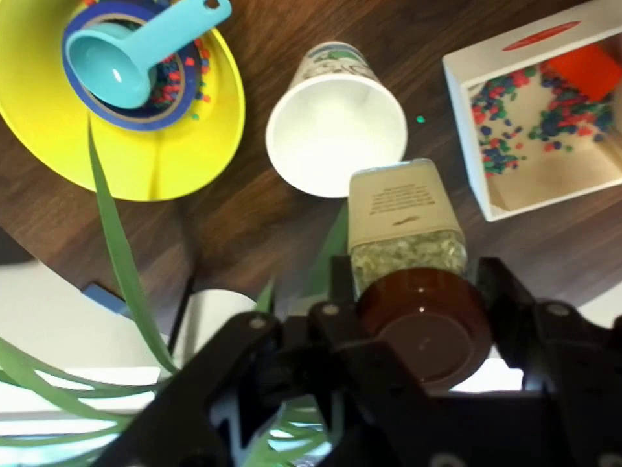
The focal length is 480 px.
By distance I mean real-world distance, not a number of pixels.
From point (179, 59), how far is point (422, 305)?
29.3 centimetres

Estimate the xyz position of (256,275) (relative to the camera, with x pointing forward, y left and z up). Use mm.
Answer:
(536, 61, -48)

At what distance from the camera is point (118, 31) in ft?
1.080

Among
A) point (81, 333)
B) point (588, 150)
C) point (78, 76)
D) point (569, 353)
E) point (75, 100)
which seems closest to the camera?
point (569, 353)

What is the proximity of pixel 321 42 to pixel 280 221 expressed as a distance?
0.182 metres

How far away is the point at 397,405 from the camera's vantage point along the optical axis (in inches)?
3.24

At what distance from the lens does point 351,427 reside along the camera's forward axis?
9.5cm

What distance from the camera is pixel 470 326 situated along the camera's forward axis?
144mm

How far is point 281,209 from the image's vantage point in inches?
18.79

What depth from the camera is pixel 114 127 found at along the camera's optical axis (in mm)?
406

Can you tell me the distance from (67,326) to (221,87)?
0.892 meters

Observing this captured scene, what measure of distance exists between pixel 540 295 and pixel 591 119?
0.226 metres

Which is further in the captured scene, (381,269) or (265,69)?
(265,69)

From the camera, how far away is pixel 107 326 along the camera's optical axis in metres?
1.059

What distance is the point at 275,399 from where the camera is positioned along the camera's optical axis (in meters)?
0.118

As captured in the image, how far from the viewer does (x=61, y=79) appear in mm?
378

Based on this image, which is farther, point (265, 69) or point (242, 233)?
point (242, 233)

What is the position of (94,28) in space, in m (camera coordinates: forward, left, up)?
(0.328, 0.146, 0.139)

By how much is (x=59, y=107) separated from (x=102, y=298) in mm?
255

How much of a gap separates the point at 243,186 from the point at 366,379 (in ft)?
1.268

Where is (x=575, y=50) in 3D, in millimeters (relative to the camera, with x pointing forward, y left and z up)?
(347, -196, 135)

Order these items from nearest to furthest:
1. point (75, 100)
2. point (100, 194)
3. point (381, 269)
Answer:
1. point (381, 269)
2. point (100, 194)
3. point (75, 100)

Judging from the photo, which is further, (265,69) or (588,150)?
(588,150)
